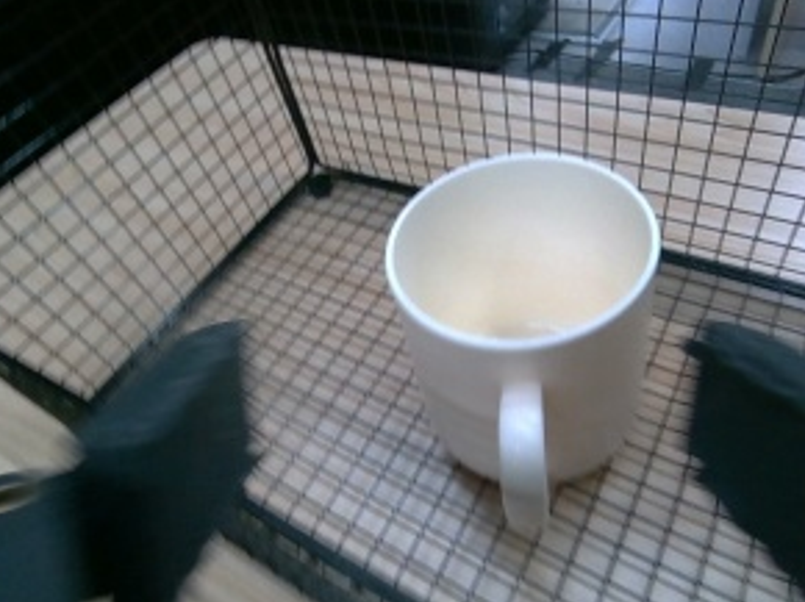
width of the handle: 0.4 inches
the mug depth: 10.2 inches
the handle located at (523, 456) / the mug located at (520, 317) distance: 4.4 inches
